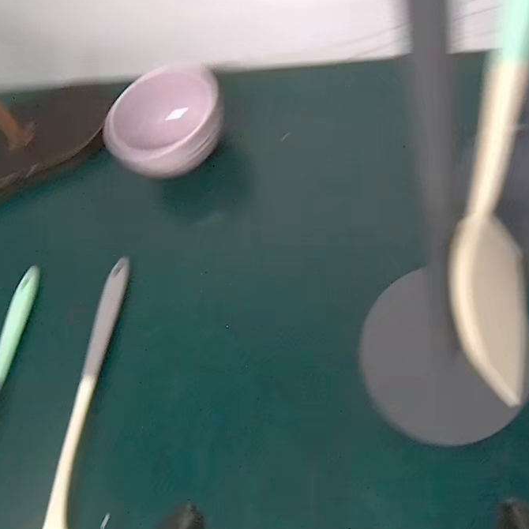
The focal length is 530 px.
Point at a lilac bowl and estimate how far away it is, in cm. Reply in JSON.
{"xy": [165, 113], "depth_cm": 57.4}
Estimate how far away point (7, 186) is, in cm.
59.5
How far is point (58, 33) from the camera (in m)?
0.66
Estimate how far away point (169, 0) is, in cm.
60.4
